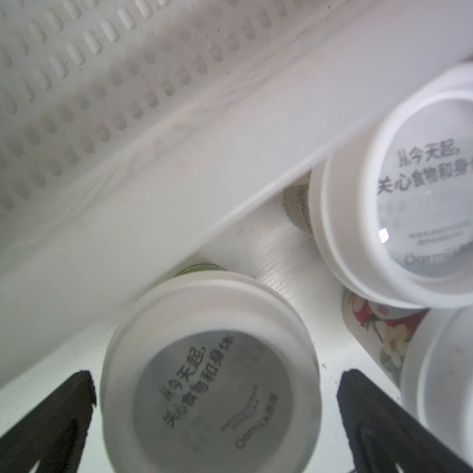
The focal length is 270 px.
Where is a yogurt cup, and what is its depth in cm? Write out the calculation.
Location: (211, 386)
Edges: (103, 370), (318, 370)
Apparent size = 318 - 103 = 215 px
Actual size ≈ 6.3 cm
Depth = focal length * actual size / apparent size = 270 * 6.3 / 215 = 7.9 cm
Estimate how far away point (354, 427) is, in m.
0.086
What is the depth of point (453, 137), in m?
0.080
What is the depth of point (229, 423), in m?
0.089
